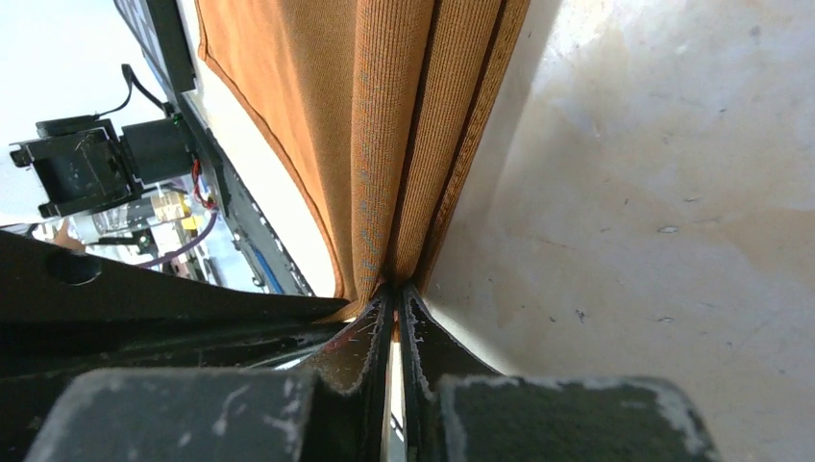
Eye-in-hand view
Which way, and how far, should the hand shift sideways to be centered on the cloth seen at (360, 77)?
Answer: 7 mm left, more or less.
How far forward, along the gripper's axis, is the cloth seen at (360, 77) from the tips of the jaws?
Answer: Around 13 mm forward.
